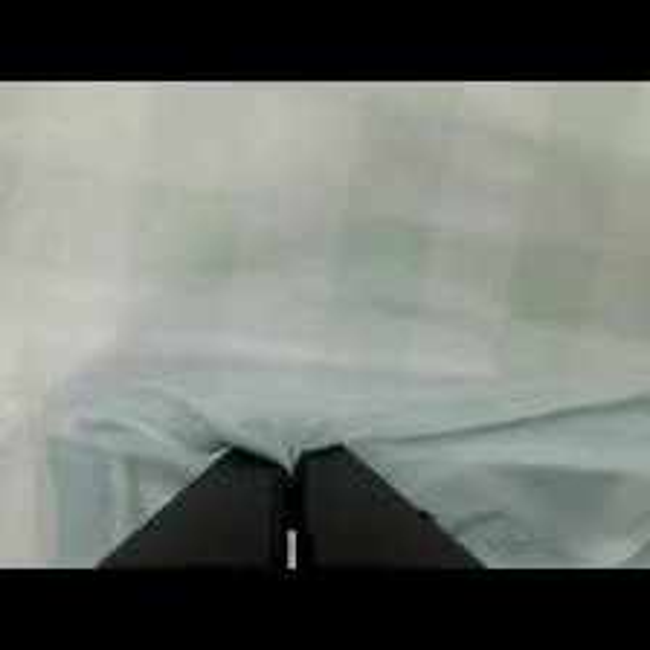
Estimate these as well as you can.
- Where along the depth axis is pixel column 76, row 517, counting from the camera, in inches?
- about 10.4 inches
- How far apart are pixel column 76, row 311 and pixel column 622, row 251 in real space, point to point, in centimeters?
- about 21.9 centimeters
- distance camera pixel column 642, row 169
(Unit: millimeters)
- about 285 millimeters
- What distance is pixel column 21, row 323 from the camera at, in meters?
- about 0.248 meters
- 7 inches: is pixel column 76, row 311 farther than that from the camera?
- yes
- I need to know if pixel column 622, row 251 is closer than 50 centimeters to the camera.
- yes
